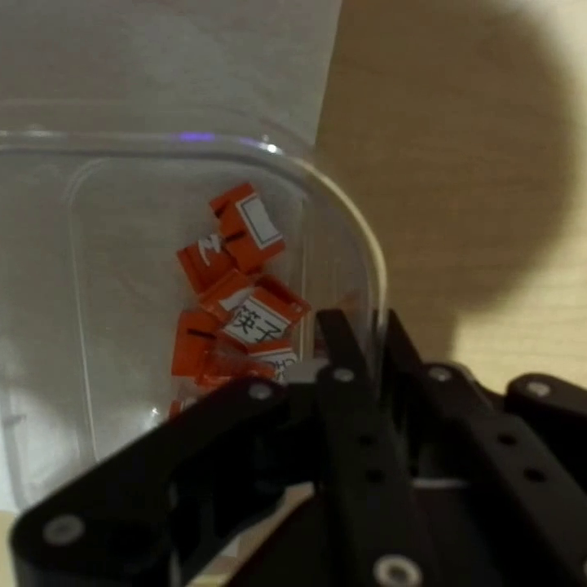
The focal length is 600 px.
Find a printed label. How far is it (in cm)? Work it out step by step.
Location: (266, 235)
Edge pixels: (245, 199), (271, 244)
Span in the image = √((271 - 245)² + (244 - 199)²) = 52 px
Physical span ≈ 1.9 cm
Depth = focal length · physical span / span in the image = 600 · 1.9 / 52 = 21.9 cm
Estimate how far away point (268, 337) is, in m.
0.235
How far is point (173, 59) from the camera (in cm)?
21.1
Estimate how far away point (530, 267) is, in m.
0.232
